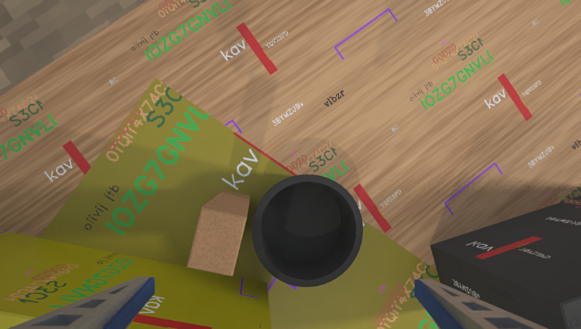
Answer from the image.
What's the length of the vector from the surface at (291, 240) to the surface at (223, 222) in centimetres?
11.7

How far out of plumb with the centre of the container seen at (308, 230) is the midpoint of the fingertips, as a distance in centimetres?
2.6

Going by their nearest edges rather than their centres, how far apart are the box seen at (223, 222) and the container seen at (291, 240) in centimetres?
0.5

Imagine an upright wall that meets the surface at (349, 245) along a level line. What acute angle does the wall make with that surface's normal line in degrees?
87

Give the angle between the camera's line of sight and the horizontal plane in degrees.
84

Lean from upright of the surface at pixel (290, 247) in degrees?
90

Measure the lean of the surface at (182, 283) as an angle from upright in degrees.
0

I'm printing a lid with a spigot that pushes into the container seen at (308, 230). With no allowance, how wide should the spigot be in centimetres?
6.7

